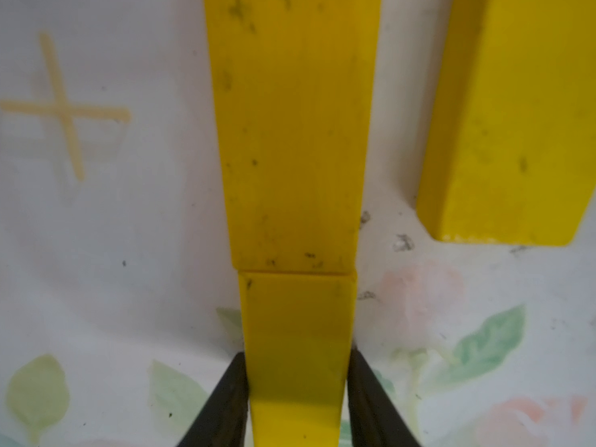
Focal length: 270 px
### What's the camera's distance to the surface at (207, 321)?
Roughly 9.4 centimeters.

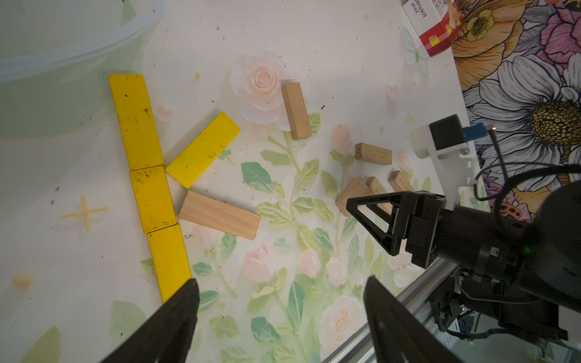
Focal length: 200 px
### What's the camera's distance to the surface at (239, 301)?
Roughly 24.5 centimeters.

